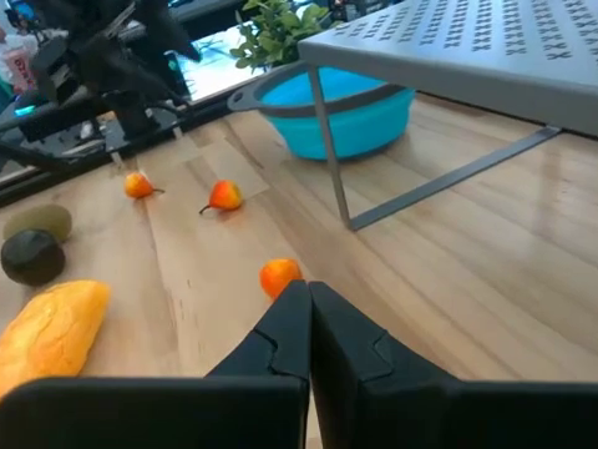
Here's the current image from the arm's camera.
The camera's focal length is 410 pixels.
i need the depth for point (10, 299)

The depth is 0.387 meters.

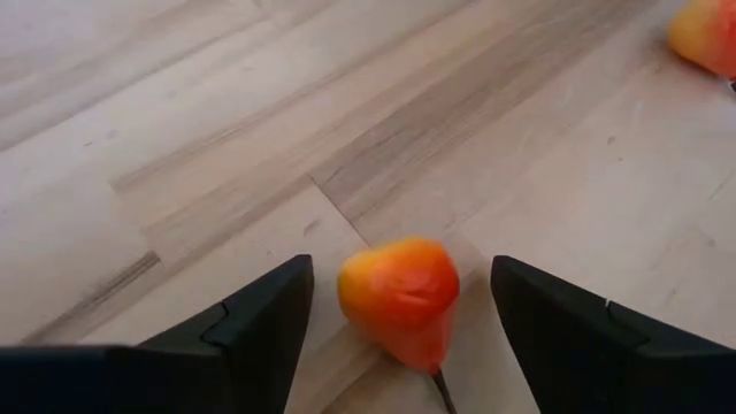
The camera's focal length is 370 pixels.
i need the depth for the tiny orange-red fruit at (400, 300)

The depth is 0.088 meters.

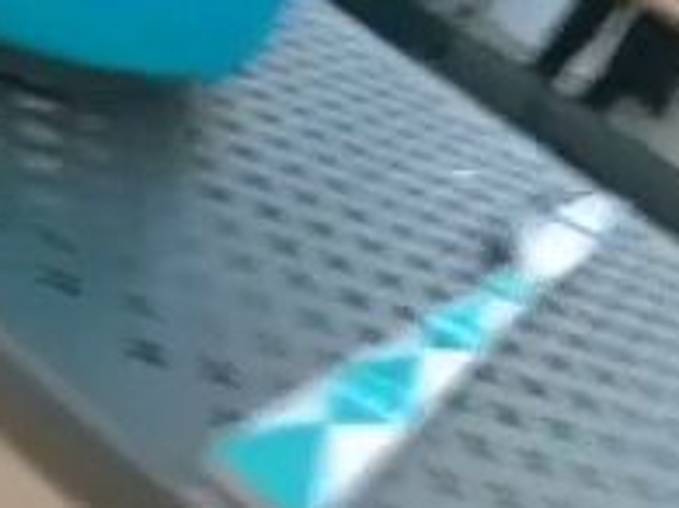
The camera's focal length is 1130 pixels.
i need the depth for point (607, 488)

The depth is 0.187 meters.

